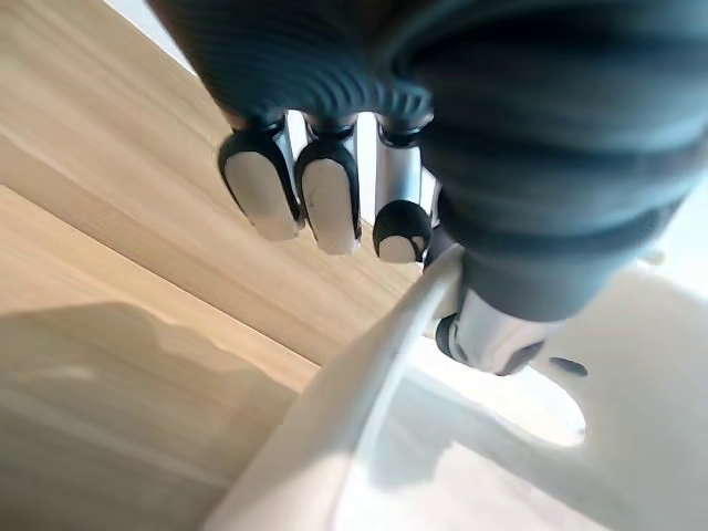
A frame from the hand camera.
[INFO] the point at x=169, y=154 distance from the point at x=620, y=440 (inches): 7.4
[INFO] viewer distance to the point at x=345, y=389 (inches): 3.3
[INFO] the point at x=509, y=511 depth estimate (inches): 5.6
